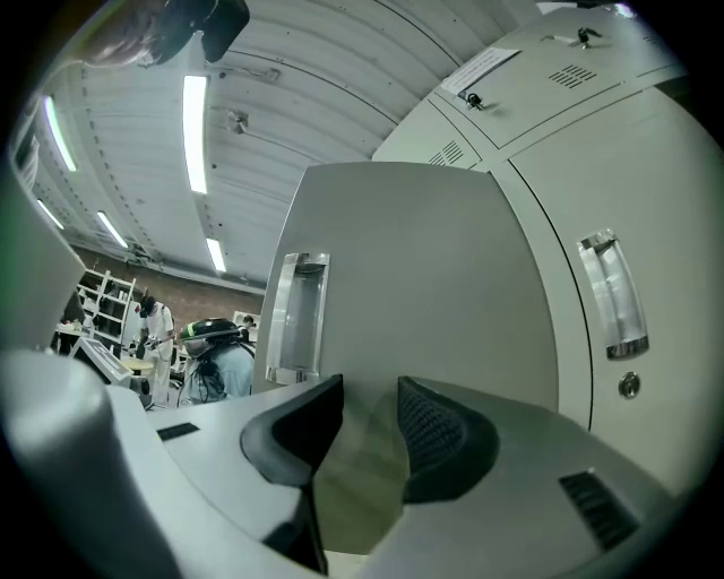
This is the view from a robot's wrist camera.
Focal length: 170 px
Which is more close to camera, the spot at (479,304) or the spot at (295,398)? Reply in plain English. The spot at (295,398) sits closer.
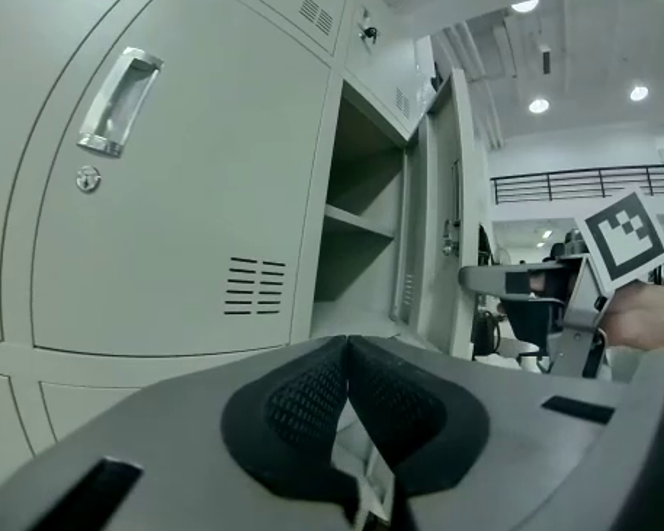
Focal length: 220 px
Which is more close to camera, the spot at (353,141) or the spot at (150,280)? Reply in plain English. The spot at (150,280) sits closer.
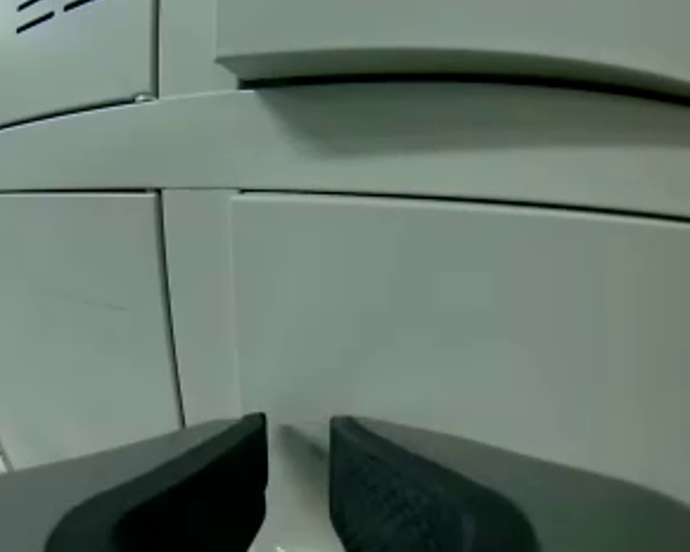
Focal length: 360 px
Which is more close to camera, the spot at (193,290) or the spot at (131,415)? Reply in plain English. The spot at (193,290) sits closer.
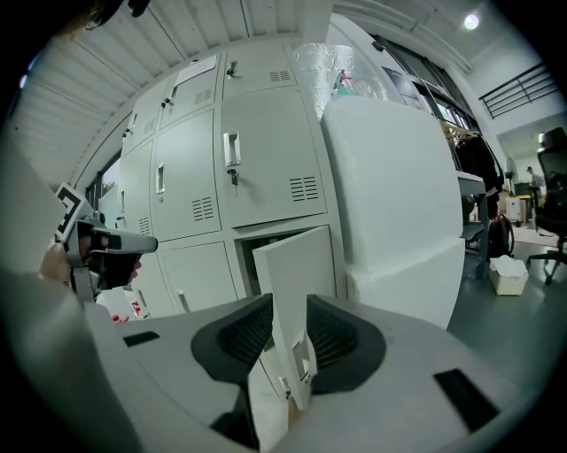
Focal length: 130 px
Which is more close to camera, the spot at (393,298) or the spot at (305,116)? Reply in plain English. The spot at (393,298) sits closer.
